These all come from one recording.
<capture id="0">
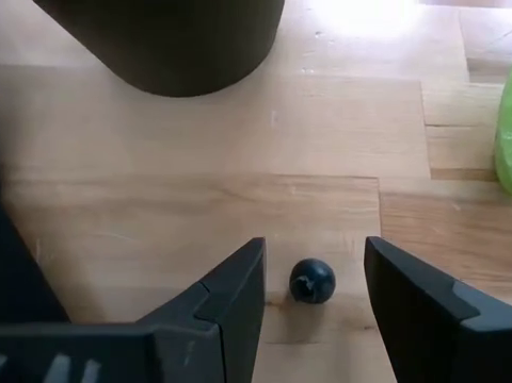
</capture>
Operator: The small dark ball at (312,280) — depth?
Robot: Around 11.2 cm.
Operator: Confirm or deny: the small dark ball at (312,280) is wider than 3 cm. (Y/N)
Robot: N
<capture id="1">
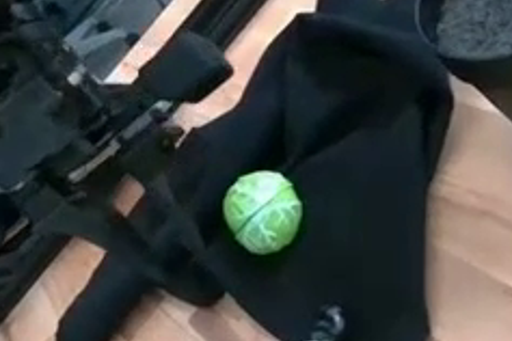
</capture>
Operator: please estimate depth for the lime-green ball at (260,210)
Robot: 44.6 cm, roughly.
